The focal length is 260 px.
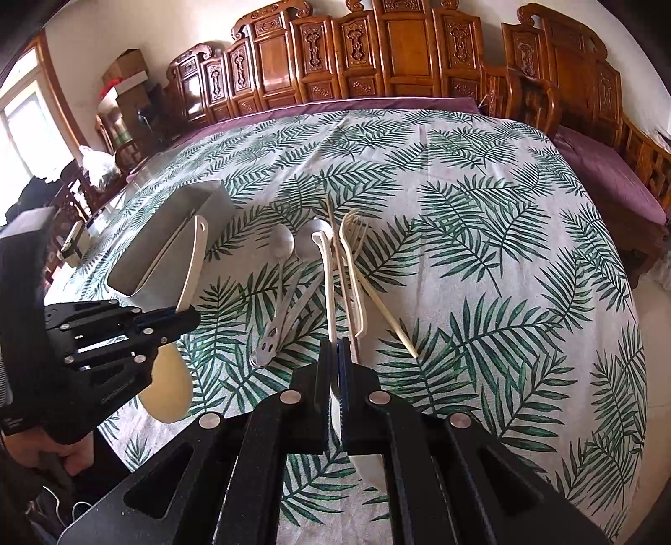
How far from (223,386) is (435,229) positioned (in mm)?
263

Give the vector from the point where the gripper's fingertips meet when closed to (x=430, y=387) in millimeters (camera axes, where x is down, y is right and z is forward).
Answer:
(41, 70, 42)

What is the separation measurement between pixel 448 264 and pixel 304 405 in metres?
0.20

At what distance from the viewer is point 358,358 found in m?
0.20

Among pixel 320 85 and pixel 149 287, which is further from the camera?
pixel 320 85

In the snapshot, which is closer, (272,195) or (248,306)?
(248,306)

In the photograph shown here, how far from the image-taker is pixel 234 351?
0.722 ft

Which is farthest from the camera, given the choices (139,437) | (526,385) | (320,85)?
(320,85)

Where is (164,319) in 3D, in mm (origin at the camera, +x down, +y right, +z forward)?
(26, -120, 153)

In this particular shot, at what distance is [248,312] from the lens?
244 millimetres

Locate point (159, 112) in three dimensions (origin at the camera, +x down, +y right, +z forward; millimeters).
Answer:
(-1277, -1307, 1280)

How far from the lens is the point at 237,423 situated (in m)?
0.07

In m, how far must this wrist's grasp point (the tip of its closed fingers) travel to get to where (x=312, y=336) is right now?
0.09

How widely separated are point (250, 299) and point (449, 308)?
190 millimetres

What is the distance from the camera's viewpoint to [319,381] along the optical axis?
0.304 feet

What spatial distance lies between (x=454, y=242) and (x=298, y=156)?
323 mm

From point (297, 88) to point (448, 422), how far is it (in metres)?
1.48

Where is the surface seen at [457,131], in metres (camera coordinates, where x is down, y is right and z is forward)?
(-0.301, 0.245, 0.405)

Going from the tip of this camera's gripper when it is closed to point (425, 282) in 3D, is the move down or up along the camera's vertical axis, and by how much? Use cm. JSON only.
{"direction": "up", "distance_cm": 3.7}

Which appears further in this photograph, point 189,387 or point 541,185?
point 541,185

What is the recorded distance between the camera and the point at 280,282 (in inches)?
10.13

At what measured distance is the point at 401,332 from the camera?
19.8 centimetres

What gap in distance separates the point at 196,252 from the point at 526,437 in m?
0.29

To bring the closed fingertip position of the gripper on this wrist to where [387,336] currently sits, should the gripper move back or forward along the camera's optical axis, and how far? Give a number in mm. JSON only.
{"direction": "forward", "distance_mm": 73}

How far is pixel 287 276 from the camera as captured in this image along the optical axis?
260mm

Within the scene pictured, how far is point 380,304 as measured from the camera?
0.22 meters

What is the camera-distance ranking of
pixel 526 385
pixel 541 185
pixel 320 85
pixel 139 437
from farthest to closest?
pixel 320 85
pixel 541 185
pixel 139 437
pixel 526 385
